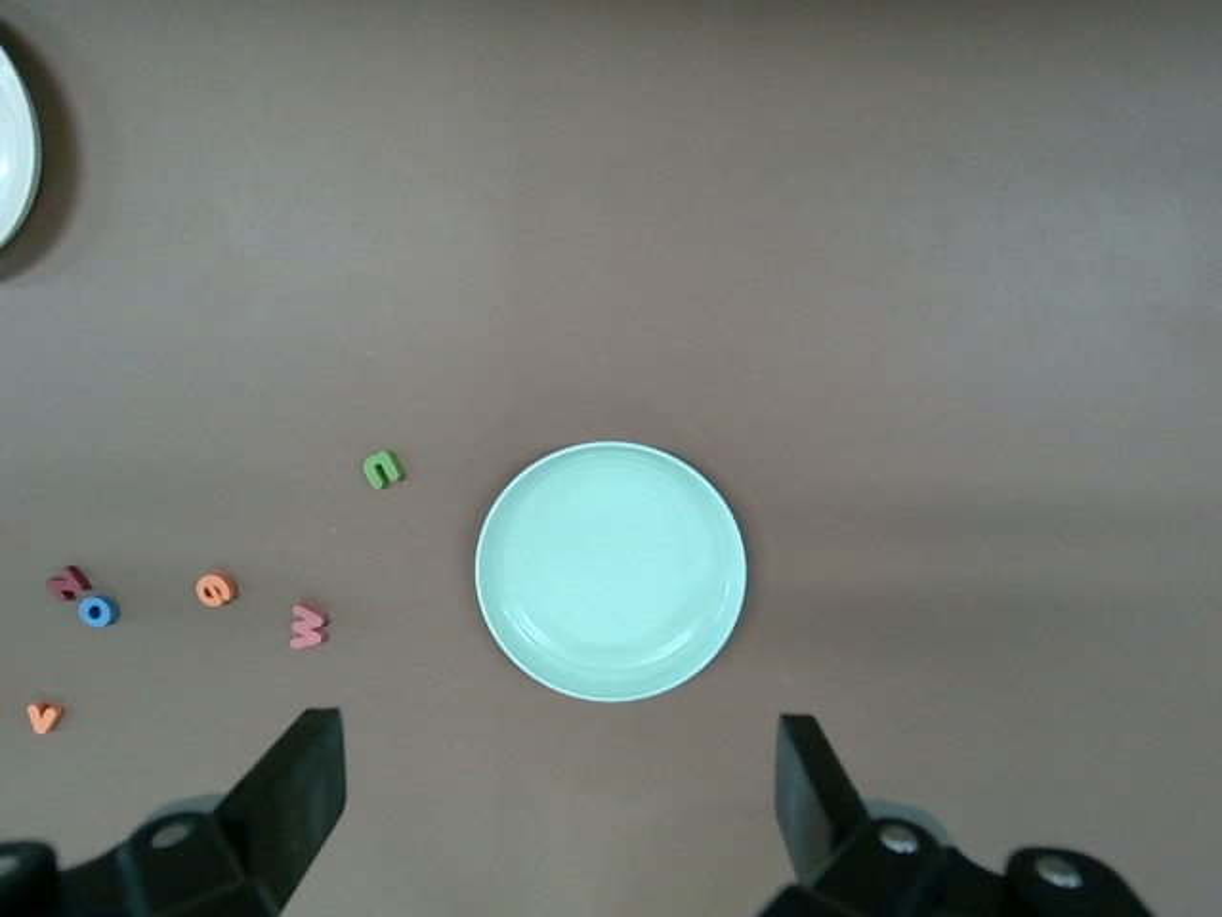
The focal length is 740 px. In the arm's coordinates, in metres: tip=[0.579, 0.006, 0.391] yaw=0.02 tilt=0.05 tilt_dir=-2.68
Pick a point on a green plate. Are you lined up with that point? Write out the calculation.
Green plate: pixel (613, 570)
Going straight down, the gripper lands at: (617, 471)
Offset right in the image ≈ -0.005 m
Offset up in the image ≈ -0.076 m
Image right, in the arm's axes = (cos(yaw), sin(yaw)) = (cos(0.02), sin(0.02)) = (1.000, 0.020)
Image up, in the arm's axes = (-sin(yaw), cos(yaw)) = (-0.020, 1.000)
Move = offset right × image right + offset up × image up = -0.005 × (1.000, 0.020) + (-0.076) × (-0.020, 1.000) = (-0.003, -0.076) m
New position = tip + move = (0.579, 0.006) + (-0.003, -0.076) = (0.576, -0.070) m
Distance to move = √((-0.003)² + (-0.076)²) = 0.076 m
Lined up (within 0.02 m)? 0.076 ≥ 0.02, so no
